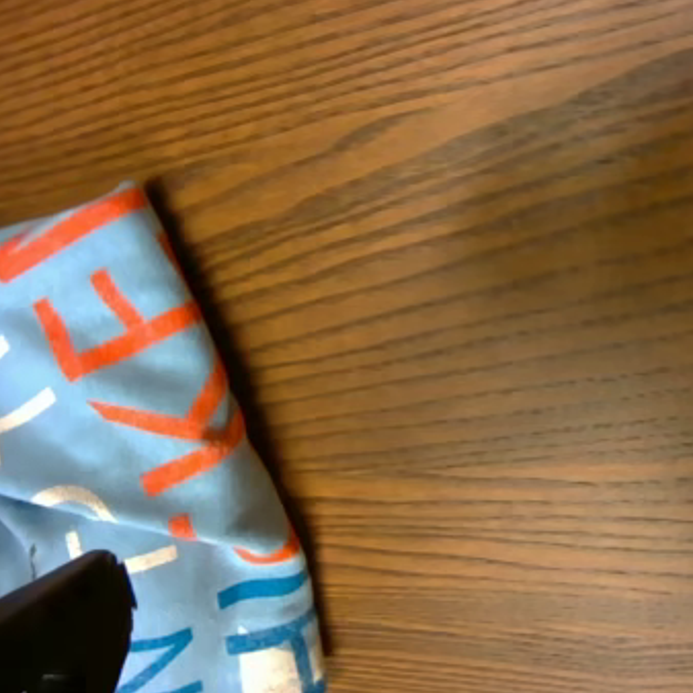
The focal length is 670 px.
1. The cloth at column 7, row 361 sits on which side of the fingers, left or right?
left
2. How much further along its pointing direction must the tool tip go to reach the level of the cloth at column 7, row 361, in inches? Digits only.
5.0
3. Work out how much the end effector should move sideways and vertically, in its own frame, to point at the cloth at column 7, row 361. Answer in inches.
5.8 to the left; 1.0 down
